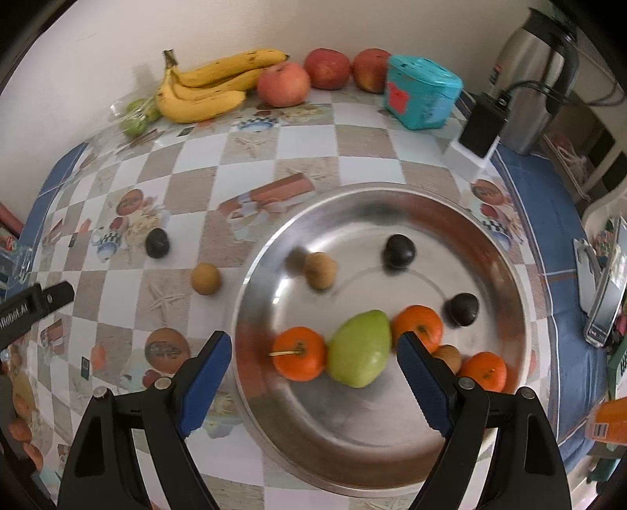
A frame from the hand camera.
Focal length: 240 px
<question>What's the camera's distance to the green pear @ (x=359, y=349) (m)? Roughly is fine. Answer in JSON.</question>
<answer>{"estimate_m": 0.14}</answer>
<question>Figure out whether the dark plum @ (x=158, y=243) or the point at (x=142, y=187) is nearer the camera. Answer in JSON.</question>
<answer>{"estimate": "dark plum @ (x=158, y=243)"}</answer>
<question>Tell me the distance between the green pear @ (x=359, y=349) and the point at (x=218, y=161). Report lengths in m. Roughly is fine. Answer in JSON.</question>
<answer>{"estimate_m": 0.25}</answer>
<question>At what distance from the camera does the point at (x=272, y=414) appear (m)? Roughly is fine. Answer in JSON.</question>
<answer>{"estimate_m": 0.14}</answer>
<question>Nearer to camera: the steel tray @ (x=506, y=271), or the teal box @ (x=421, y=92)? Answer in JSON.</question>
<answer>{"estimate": "steel tray"}</answer>
